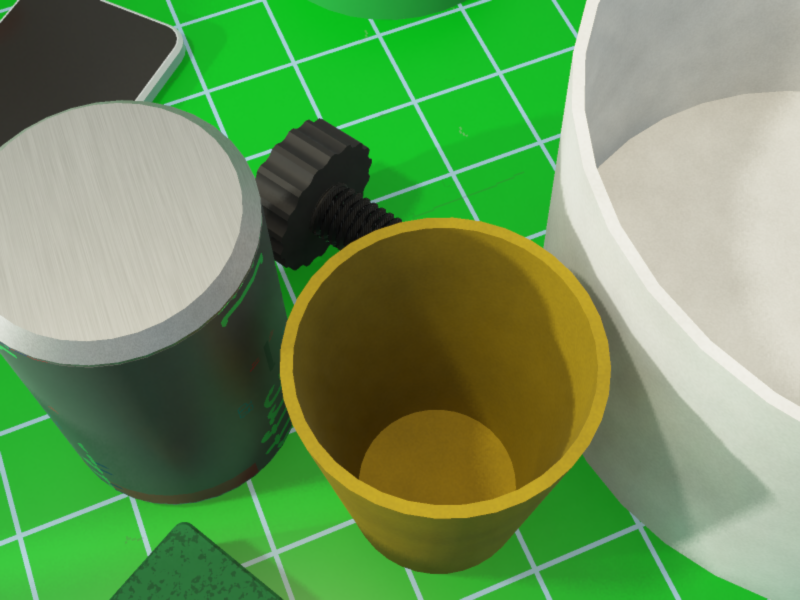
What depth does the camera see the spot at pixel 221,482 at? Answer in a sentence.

From the lens, the spot at pixel 221,482 is about 0.329 m away.

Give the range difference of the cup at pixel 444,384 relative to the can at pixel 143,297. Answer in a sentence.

Along the viewing axis, the cup at pixel 444,384 lies beyond the can at pixel 143,297 by 0.088 m.

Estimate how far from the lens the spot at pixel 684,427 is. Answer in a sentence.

Looking through the camera, the spot at pixel 684,427 is about 0.269 m away.

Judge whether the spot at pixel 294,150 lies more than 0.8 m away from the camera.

no

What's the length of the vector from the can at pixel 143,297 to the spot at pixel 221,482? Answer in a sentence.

The direct distance between the can at pixel 143,297 and the spot at pixel 221,482 works out to 0.097 m.

